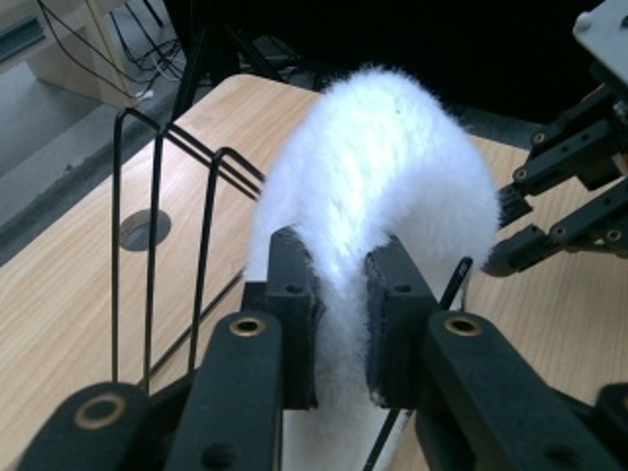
Looking from the camera, how much further away is the spot at 112,22 than the white plush hat seen at 381,177?
[A] 2.7 feet [B] 4.3 feet [C] 6.9 feet [D] 10.9 feet
[B] 4.3 feet
Looking from the camera, how much further away is the spot at 232,18 than the spot at 144,207?
[A] 7.6 feet [B] 2.5 feet [C] 5.3 feet [D] 3.7 feet
[D] 3.7 feet
Looking from the camera, how much further away is the spot at 144,97 than the spot at 93,320?
[A] 18.4 feet [B] 39.3 feet [C] 4.0 feet [D] 8.6 feet
[C] 4.0 feet
